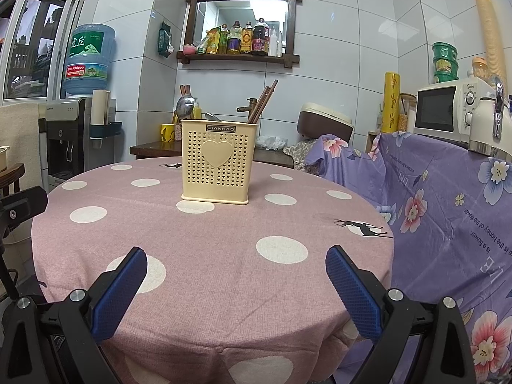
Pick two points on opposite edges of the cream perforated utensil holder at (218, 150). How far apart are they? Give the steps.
Real size ~ 13.0 cm
Edge pixels: (182, 158), (251, 164)
Size in the image = sqrt((251 - 182)**2 + (164 - 158)**2) = 69 px
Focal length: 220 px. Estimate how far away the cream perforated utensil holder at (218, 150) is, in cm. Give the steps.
Distance = focal length * real size / size in the image = 220 * 13.0 / 69 = 41.4 cm
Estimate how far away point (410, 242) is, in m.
0.552
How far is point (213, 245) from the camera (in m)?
0.289
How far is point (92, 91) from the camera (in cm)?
91.2
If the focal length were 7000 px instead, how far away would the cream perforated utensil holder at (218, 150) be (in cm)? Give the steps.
Distance = focal length * real size / size in the image = 7000 * 13.0 / 69 = 1318.8 cm
